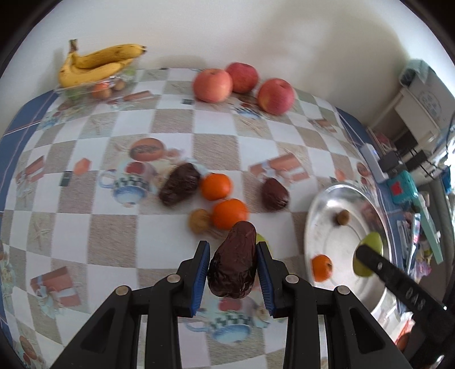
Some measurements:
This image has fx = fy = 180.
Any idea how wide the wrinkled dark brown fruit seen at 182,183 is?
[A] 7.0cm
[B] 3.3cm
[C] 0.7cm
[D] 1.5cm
B
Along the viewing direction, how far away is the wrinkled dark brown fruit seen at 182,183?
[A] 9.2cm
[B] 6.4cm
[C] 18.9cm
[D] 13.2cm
C
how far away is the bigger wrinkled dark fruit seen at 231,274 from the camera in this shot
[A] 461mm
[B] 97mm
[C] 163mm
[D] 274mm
B
